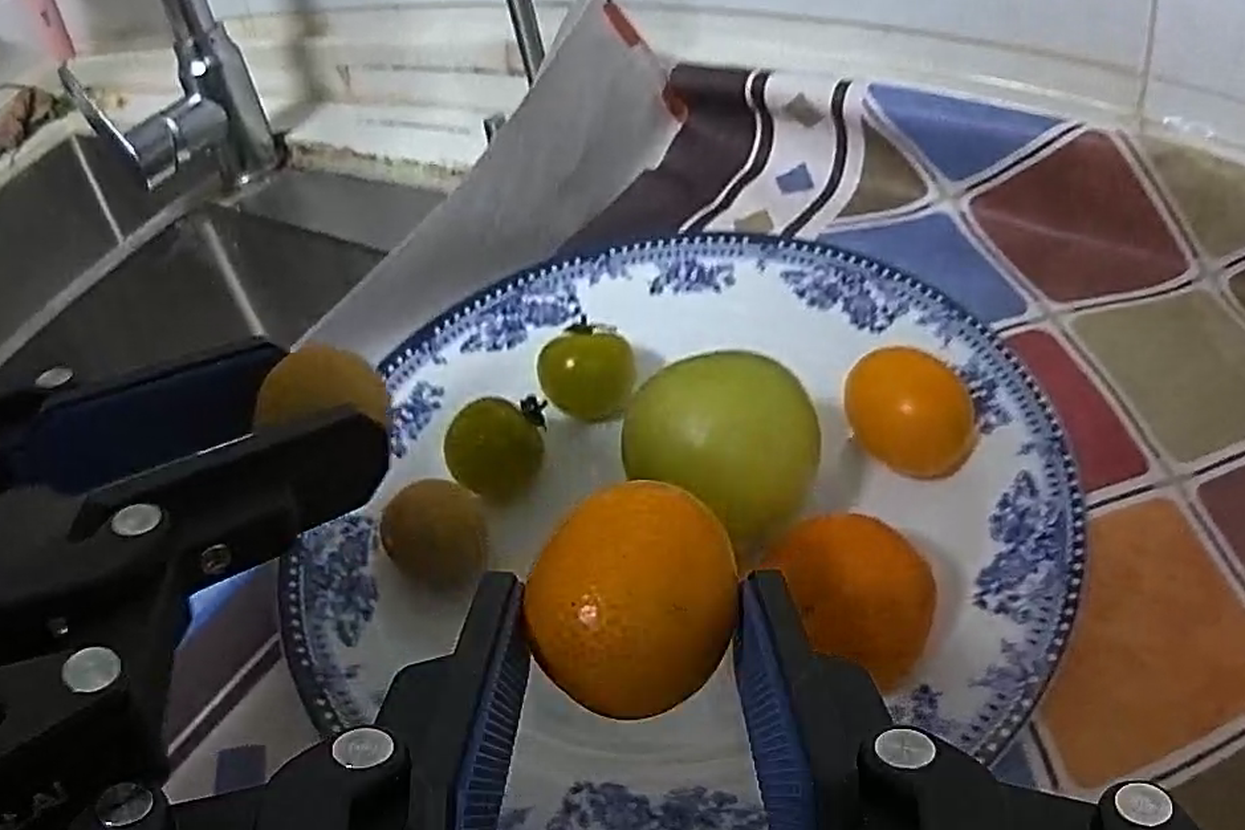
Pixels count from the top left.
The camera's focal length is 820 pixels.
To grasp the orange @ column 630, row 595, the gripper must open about 1 inch.
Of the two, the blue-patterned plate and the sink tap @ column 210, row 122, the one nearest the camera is the blue-patterned plate.
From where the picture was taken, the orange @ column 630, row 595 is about 4 inches away.
